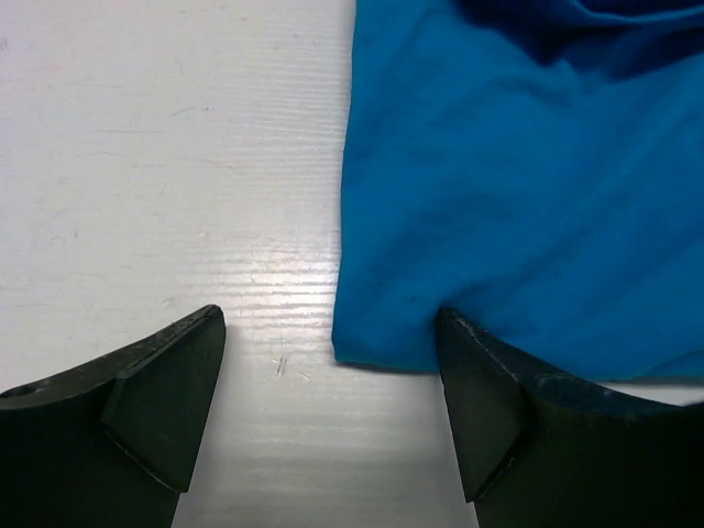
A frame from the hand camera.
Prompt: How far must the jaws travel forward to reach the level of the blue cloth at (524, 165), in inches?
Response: 2.0

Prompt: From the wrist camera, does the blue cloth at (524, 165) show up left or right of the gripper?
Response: right

